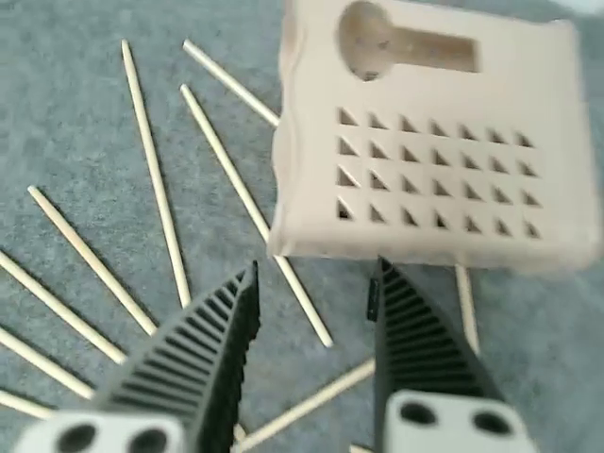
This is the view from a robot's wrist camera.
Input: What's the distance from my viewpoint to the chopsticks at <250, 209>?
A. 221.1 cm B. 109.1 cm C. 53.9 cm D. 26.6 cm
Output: D.
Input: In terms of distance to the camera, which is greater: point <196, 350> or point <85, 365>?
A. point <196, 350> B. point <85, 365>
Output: B.
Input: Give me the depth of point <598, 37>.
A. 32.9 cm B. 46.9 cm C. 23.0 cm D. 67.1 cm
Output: A.
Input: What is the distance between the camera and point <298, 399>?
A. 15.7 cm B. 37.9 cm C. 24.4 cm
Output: C.
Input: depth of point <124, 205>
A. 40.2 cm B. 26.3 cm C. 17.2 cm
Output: B.
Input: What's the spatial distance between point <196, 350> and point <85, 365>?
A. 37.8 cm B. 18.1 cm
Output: B.
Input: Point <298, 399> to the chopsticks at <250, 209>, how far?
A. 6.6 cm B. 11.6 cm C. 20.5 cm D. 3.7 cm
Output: B.
